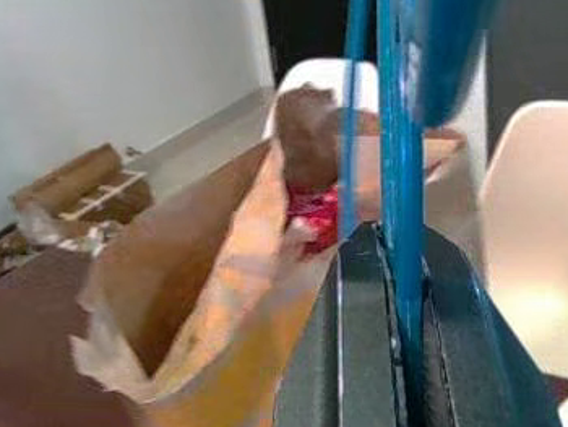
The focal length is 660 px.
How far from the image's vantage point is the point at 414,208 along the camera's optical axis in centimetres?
7.8

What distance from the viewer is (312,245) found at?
1.291 feet

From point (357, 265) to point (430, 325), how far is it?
0.042 feet

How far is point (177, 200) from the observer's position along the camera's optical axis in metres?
0.403

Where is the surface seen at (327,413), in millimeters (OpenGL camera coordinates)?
(5, -21, -71)

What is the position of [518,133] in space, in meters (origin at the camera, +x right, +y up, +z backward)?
(0.375, 0.127, -1.019)

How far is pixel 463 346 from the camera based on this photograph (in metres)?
0.073

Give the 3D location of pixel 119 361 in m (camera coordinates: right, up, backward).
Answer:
(-0.073, -0.066, -0.311)

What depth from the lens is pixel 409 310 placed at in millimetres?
80

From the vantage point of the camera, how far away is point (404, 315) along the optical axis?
0.079 m

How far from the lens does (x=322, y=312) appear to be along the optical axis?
0.081m

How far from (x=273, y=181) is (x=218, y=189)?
1.44 inches

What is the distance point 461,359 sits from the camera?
7.2 cm

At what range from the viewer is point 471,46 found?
0.205ft

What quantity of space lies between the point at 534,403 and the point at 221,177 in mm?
362
